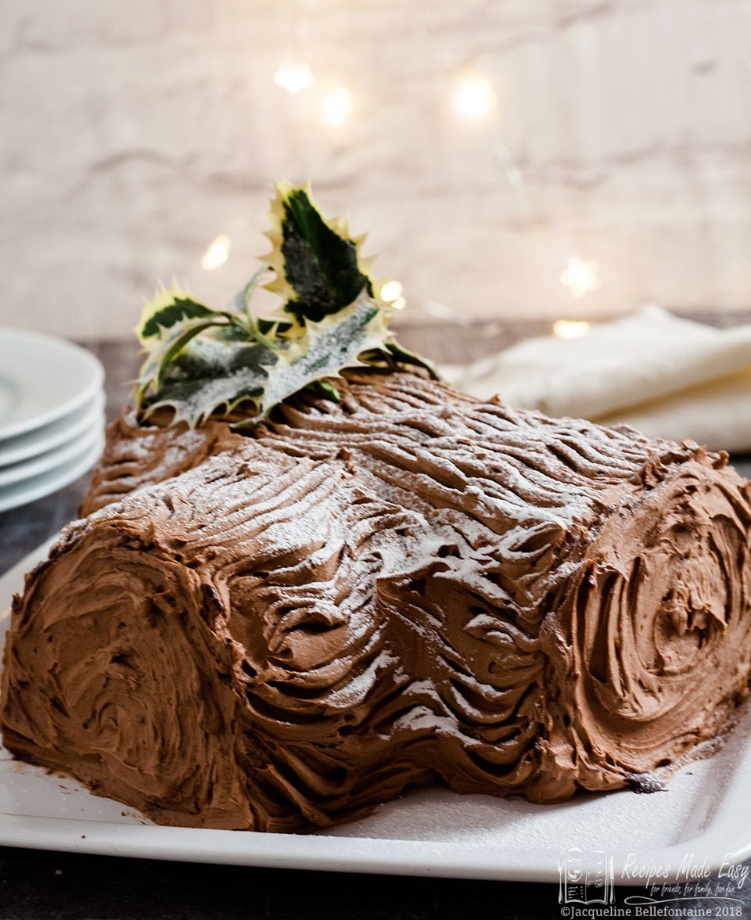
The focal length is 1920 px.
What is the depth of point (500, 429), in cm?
55.1
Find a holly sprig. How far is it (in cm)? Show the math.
Pixel: (274, 341)
Opposite edges: (136, 402), (368, 270)
Span in pixels = √((368 − 136)² + (402 − 270)²) = 267 px
Actual span ≈ 8.5 cm
Depth = focal length × actual span / span in pixels = 1920 × 8.5 / 267 = 61.1 cm
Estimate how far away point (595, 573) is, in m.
0.501
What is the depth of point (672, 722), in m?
0.523
